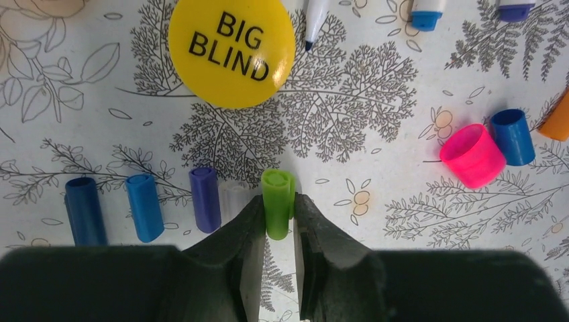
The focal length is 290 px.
The separation between the fingertips and the orange cap @ (x=553, y=129) measures sixteen centimetres.
From the end effector fingertips to the green cap @ (x=277, y=180) it is three centimetres.
